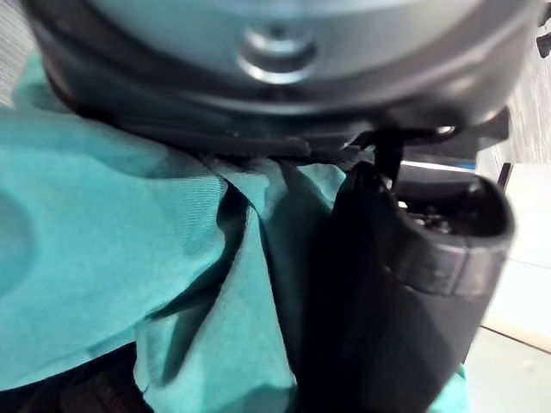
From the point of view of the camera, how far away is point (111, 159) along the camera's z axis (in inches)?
2.04

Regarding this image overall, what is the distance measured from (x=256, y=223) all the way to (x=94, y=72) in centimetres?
4.2

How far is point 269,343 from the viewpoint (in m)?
0.06

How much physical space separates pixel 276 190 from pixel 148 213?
3.1 cm

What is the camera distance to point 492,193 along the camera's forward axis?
0.05m

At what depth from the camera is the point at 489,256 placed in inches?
1.70

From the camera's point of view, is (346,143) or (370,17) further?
(346,143)

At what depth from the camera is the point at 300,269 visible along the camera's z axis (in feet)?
0.23

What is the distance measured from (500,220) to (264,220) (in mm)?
49

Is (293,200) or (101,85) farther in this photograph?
(293,200)

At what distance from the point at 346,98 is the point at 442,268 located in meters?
0.03

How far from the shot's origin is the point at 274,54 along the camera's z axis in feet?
0.14

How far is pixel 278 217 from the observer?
68 mm

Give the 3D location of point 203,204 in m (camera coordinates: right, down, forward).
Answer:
(-0.019, -0.004, 0.060)

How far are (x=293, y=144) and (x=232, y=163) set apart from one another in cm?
1.9

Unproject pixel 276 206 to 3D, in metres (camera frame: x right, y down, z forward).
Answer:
(-0.003, -0.004, 0.068)

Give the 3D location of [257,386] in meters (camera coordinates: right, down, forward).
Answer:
(-0.007, 0.038, 0.060)

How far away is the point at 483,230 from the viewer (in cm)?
4.7

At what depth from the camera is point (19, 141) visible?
0.04 meters

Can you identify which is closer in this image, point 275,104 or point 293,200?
point 275,104

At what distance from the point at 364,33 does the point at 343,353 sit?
0.198ft
